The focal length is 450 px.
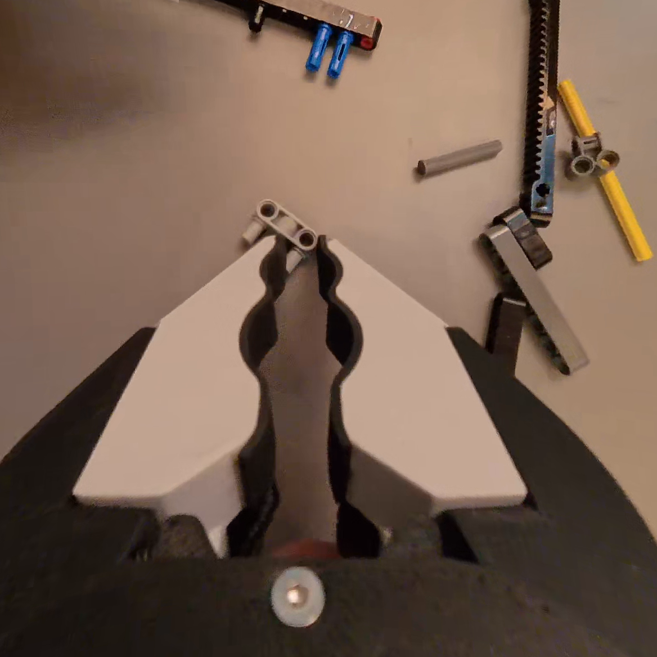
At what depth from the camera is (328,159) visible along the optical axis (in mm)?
156

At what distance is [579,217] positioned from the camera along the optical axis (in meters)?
0.167

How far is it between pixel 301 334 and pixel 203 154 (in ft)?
0.234

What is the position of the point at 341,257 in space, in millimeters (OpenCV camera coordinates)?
(3, -20, 118)

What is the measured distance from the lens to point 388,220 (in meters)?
0.158

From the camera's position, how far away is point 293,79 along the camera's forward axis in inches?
6.14

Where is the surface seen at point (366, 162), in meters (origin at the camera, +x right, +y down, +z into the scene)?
(0.013, -0.061, 0.158)

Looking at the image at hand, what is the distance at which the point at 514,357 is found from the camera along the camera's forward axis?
15.4cm

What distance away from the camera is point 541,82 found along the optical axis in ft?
0.524

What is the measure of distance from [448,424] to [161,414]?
4.7 cm

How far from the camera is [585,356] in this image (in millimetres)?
157

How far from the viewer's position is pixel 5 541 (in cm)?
5.8

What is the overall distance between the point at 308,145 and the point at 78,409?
0.118 m

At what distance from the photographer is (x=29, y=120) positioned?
14.3cm

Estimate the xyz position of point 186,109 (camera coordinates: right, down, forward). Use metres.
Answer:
(-0.051, -0.079, 0.150)
